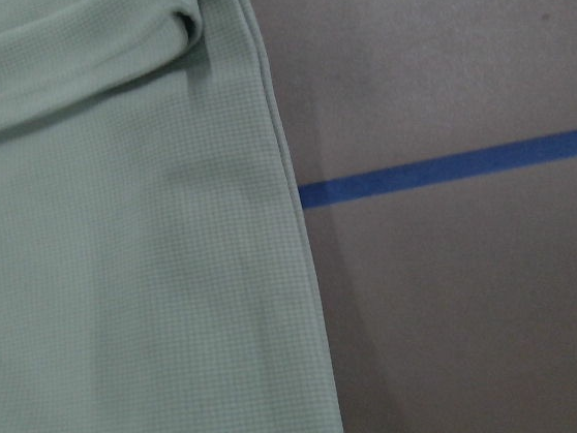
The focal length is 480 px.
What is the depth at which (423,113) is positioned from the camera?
0.188 m

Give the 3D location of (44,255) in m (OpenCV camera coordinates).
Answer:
(-0.104, 0.017, 0.208)

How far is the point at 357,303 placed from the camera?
18.3cm

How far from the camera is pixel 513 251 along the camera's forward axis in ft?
0.567

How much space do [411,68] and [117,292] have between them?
0.149 metres

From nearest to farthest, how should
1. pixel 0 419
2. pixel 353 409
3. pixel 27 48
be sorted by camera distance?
pixel 353 409 < pixel 0 419 < pixel 27 48

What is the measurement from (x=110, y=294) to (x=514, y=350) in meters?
0.156

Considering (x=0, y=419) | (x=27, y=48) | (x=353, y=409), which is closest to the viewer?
(x=353, y=409)

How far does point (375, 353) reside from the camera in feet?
0.585

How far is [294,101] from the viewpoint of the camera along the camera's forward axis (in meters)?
0.202

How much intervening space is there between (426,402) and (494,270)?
0.055 metres

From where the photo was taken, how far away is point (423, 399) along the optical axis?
172mm

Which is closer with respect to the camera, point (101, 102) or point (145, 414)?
point (145, 414)

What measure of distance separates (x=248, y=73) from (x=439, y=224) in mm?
97

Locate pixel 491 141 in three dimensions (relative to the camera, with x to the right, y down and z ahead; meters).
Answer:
(0.078, -0.029, 0.180)

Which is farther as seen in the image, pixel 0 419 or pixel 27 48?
pixel 27 48

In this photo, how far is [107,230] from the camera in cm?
20.1

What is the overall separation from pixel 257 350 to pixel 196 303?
0.030 metres

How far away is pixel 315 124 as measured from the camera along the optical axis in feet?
0.649

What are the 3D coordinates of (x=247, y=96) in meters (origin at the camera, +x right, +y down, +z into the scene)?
(-0.016, -0.048, 0.192)

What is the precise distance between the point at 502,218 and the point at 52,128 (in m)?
0.195

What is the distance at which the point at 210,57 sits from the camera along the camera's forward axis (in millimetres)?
201
